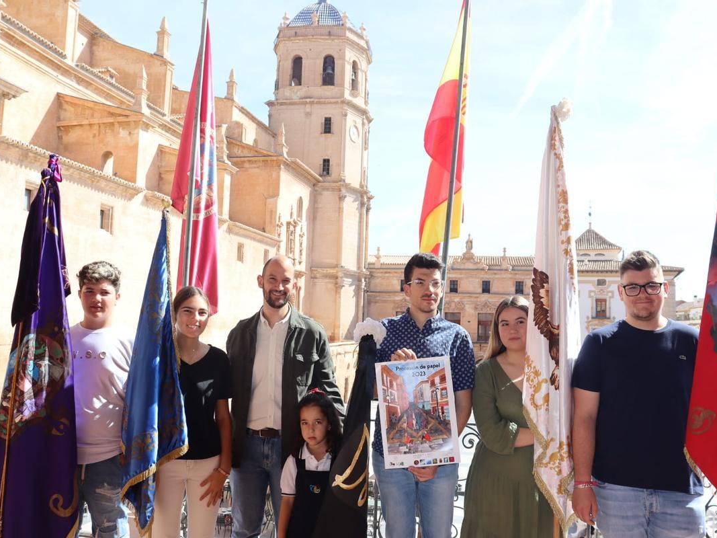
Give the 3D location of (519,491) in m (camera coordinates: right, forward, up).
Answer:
(0.90, 3.15, -1.24)

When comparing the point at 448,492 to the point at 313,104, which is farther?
the point at 313,104

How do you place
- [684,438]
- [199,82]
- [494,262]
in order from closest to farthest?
[684,438] < [199,82] < [494,262]

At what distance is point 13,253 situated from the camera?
12.6m

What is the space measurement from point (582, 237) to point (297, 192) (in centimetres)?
2396

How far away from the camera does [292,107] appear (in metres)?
38.6

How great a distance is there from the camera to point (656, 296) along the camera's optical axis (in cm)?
290

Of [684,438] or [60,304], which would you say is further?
[60,304]

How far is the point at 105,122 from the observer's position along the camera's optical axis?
18655mm

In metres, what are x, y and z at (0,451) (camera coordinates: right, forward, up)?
(-2.12, 3.42, -1.08)

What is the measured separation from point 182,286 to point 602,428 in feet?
13.8

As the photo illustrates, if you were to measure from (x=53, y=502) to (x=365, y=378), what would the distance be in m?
1.95

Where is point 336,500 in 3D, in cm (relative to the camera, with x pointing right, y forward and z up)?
(-12, 321, -130)

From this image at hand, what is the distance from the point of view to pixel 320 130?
38090mm

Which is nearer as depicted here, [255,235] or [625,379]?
[625,379]

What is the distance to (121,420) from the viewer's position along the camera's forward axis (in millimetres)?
3501

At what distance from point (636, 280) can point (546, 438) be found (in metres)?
0.96

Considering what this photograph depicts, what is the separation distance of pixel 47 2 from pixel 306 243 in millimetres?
19222

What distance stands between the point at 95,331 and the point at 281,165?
2741 cm

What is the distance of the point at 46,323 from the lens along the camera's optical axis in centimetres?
345

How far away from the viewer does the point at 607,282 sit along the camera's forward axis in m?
37.6

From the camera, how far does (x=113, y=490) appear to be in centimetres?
344

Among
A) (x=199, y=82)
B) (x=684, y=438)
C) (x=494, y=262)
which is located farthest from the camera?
(x=494, y=262)
